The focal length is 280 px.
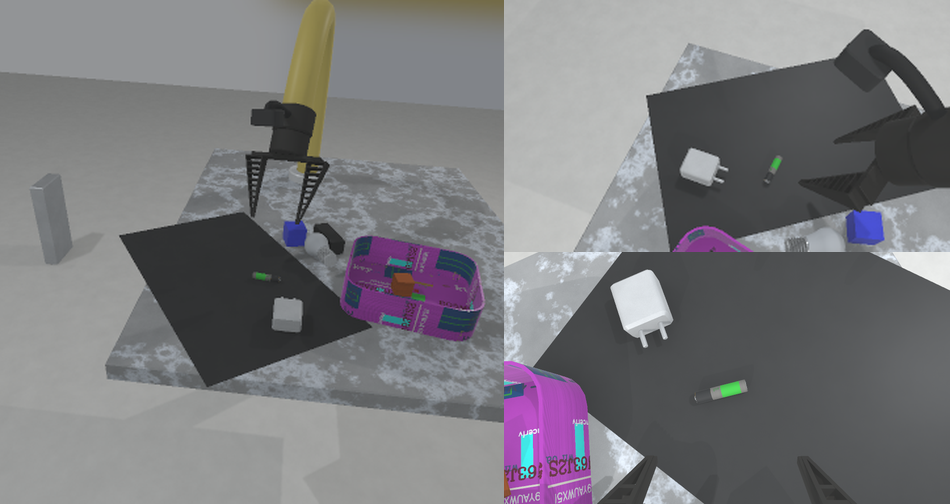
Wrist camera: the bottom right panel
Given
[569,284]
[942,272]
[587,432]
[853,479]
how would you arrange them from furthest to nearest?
[942,272]
[569,284]
[587,432]
[853,479]

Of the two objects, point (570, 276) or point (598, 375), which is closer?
point (598, 375)

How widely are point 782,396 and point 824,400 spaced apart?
0.115 feet

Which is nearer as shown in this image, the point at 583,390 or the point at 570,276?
the point at 583,390

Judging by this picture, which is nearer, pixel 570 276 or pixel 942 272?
pixel 570 276

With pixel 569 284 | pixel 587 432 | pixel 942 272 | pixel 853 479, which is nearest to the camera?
pixel 853 479

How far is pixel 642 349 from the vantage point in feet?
0.85

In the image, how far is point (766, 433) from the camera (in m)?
0.23

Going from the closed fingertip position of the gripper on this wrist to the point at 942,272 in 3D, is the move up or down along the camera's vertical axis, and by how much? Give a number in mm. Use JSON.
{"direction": "up", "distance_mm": 386}

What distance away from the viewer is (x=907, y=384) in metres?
0.23

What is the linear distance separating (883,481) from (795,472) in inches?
2.59

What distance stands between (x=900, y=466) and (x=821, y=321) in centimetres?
13.1

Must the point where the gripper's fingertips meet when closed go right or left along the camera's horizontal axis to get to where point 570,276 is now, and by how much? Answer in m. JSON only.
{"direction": "left", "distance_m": 0.161}

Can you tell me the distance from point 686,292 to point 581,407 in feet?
0.47

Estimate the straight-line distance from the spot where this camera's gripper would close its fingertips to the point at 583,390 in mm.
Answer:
176

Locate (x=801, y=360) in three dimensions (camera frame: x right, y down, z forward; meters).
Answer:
(0.064, -0.015, 0.240)

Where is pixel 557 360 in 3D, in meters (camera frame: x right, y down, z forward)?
(-0.164, -0.017, 0.269)

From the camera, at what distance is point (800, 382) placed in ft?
0.78

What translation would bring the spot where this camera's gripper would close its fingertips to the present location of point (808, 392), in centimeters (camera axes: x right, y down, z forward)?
(6.8, -3.2, 8.5)

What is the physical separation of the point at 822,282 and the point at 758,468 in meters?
0.17

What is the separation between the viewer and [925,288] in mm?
239

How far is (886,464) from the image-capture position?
0.22m

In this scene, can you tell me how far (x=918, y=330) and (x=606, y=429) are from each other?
281mm

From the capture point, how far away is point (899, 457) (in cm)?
21.6

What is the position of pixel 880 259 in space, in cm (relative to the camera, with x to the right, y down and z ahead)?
(13.7, -10.6, 25.0)

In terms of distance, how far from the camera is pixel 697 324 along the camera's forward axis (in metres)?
0.26

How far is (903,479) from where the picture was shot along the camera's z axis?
8.37 inches
